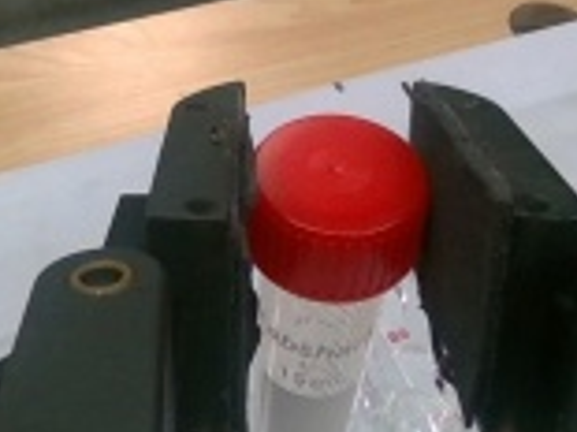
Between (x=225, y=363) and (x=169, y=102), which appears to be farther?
(x=169, y=102)

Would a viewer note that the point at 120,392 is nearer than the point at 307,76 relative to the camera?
Yes

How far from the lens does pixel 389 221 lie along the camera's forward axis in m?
0.10

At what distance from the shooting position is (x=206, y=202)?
0.261 ft

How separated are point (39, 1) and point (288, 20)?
3.824 feet

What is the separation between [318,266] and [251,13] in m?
0.36

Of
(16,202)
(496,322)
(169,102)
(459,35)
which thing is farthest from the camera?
(459,35)

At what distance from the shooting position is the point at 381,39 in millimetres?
430

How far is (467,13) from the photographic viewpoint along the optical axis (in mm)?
451

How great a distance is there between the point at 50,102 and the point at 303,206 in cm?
31.0

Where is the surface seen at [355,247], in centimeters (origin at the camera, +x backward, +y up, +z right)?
(-9.4, -0.3, 0.8)

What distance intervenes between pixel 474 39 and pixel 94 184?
8.96 inches

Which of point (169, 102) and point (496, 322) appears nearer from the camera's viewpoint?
point (496, 322)

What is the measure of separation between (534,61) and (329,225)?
0.33 meters

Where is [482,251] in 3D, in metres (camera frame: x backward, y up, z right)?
(-0.083, -0.003, 0.019)

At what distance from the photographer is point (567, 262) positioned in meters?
0.08

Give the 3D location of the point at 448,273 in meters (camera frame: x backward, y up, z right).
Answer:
(-0.094, -0.006, 0.018)

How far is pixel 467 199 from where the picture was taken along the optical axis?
0.287 ft

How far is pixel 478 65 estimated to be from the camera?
39.2 centimetres

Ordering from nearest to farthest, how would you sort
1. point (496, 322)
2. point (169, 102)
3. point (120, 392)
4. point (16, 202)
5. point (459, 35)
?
point (120, 392), point (496, 322), point (16, 202), point (169, 102), point (459, 35)

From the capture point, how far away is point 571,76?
0.39 metres

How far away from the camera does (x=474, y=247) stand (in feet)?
0.28

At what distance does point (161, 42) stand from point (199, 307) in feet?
1.16
